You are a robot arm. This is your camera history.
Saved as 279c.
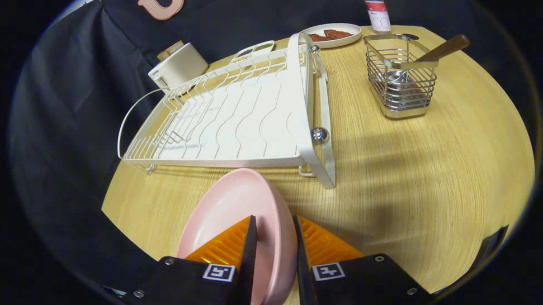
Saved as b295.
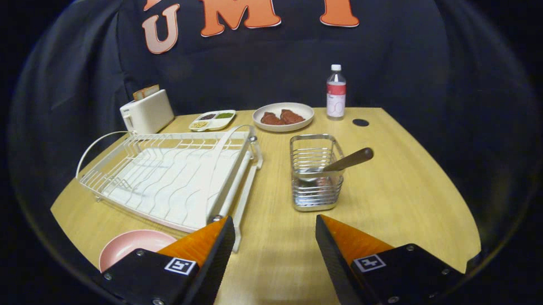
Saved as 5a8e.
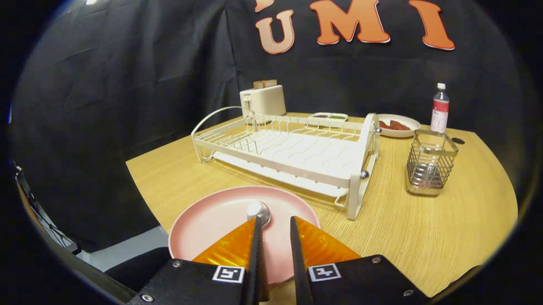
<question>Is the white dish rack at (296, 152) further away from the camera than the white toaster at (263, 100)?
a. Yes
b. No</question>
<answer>b.</answer>
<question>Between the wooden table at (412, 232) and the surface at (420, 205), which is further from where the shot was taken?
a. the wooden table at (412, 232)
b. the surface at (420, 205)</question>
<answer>b.</answer>
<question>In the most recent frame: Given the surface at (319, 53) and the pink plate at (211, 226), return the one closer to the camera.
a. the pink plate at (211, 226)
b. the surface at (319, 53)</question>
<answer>a.</answer>
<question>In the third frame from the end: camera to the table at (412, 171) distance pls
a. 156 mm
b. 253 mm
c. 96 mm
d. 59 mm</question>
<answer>a.</answer>
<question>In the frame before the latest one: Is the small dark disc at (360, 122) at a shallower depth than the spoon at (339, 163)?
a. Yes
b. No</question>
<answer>b.</answer>
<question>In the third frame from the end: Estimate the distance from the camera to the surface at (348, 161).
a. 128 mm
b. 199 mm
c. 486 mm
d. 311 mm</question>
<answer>b.</answer>
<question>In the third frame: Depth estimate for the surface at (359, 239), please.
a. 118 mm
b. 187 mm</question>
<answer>b.</answer>
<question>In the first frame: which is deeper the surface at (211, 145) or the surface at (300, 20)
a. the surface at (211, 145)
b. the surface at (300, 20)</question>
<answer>b.</answer>
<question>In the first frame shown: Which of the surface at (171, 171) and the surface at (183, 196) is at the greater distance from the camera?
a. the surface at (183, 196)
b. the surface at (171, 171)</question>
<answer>b.</answer>
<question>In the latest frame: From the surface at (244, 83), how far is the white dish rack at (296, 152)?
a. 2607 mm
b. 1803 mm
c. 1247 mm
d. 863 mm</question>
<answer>d.</answer>
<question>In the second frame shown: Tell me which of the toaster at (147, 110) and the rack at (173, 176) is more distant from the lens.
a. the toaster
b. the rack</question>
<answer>a.</answer>
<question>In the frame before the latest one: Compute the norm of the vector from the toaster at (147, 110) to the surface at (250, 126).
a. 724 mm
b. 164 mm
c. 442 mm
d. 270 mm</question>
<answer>c.</answer>
